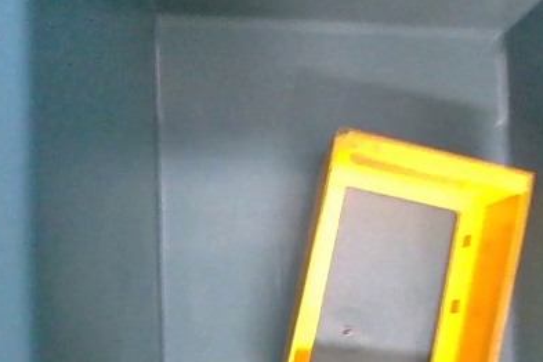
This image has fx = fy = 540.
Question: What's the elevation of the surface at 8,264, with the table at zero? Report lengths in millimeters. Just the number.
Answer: 115

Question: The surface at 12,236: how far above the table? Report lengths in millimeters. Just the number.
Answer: 115

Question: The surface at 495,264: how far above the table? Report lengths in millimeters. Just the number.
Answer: 19

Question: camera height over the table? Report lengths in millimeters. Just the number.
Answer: 191

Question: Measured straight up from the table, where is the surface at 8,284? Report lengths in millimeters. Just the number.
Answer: 115

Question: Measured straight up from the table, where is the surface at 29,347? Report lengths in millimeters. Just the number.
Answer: 115

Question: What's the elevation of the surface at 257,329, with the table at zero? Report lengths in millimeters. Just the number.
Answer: 0

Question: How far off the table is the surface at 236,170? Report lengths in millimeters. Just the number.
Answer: 0

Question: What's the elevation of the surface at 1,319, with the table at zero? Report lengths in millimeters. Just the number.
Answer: 115

